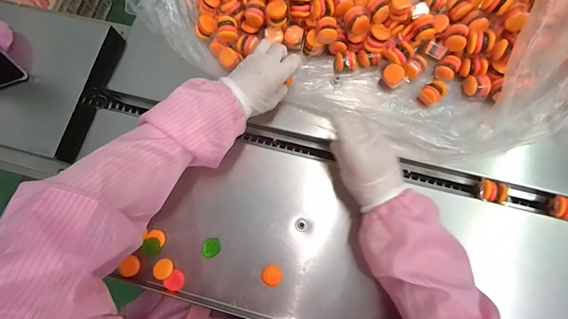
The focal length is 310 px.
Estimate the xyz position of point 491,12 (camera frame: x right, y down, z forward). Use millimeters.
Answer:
(299, -212, 444)

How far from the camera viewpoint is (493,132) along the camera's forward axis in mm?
447

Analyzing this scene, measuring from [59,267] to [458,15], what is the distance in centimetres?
57.9

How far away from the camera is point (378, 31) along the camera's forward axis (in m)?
0.449

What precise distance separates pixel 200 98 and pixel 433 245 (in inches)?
12.33

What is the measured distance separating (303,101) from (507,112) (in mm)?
299

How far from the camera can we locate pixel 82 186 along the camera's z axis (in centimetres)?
31.0

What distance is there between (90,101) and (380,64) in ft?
1.552

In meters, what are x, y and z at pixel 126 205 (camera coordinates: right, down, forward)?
(-0.181, 0.053, 0.352)

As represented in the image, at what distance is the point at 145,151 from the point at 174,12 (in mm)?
248

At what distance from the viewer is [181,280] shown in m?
0.427

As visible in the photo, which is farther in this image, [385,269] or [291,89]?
[291,89]

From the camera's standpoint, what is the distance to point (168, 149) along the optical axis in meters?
0.357

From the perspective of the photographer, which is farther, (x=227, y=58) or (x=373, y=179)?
(x=227, y=58)

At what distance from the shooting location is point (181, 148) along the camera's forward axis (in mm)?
363

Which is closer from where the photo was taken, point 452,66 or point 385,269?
point 385,269

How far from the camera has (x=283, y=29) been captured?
48.4 cm

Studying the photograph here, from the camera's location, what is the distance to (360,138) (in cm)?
36.0

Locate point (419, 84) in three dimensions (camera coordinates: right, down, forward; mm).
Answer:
(214, -119, 487)

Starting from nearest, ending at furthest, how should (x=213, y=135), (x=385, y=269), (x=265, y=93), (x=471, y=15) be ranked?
(x=385, y=269), (x=213, y=135), (x=265, y=93), (x=471, y=15)

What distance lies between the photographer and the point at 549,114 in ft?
1.424

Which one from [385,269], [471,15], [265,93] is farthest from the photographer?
[471,15]

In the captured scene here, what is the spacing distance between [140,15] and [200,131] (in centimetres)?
25.4
